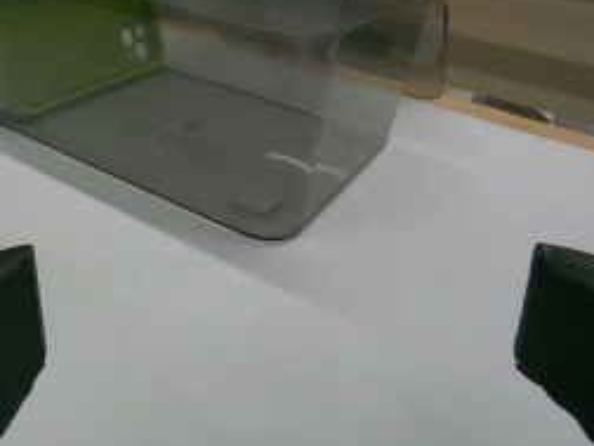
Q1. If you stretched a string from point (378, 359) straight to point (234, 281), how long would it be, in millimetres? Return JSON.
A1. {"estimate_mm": 68}

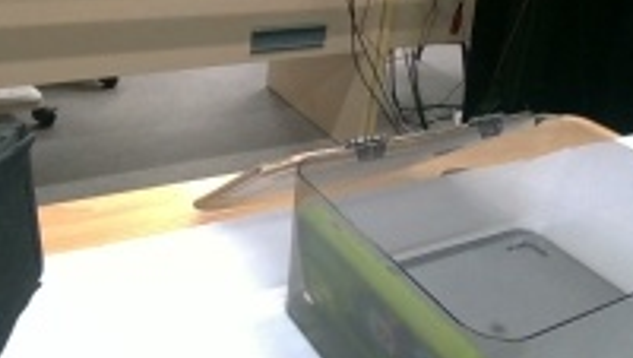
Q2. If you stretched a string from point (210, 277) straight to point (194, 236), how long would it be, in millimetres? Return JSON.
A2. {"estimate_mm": 48}

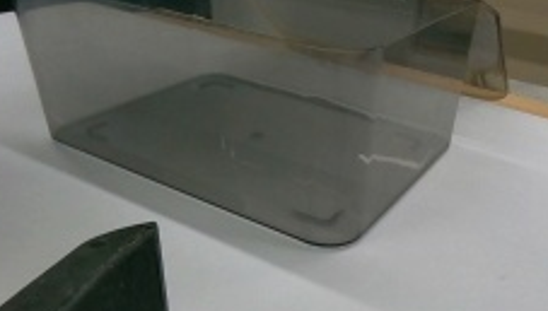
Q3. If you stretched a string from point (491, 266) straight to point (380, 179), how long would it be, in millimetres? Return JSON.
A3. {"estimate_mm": 69}

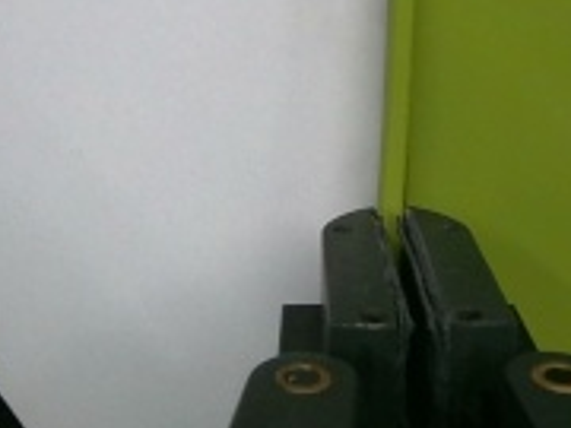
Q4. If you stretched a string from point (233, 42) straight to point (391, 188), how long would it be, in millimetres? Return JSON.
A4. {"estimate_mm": 54}

